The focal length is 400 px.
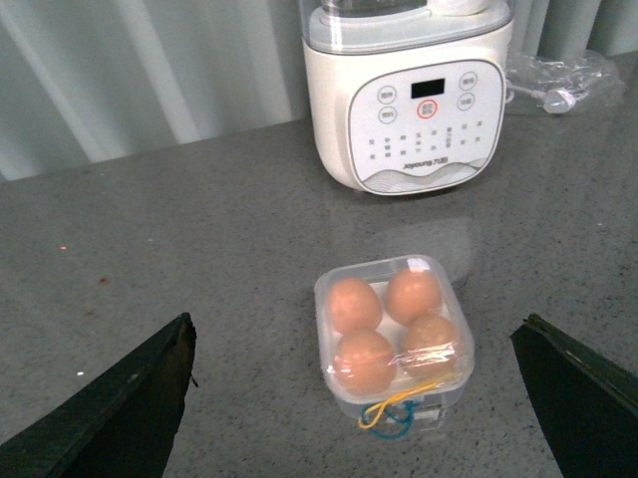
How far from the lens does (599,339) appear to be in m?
0.306

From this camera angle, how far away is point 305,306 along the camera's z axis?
1.215ft

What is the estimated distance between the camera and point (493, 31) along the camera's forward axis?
0.358 metres

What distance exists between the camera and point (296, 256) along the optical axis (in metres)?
0.423

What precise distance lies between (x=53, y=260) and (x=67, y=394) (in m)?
0.212

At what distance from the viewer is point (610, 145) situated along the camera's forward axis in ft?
1.623

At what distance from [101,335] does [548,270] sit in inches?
16.77

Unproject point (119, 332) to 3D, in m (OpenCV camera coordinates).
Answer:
(-0.192, 0.084, 0.380)

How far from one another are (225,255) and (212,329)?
99 mm

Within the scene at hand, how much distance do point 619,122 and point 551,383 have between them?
60.0 centimetres

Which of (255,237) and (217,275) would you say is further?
(255,237)

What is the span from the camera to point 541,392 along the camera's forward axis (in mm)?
90

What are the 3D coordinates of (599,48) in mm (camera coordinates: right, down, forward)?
(480, -337, 674)

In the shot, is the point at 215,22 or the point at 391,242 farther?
the point at 215,22

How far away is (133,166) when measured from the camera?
638 mm

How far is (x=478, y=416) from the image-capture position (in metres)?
0.276

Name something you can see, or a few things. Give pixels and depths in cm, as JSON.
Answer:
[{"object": "box", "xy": [392, 344], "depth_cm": 27.1}, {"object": "white appliance", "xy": [409, 96], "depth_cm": 36.9}, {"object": "egg", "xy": [365, 358], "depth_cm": 25.5}]

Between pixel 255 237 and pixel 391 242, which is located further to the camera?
pixel 255 237
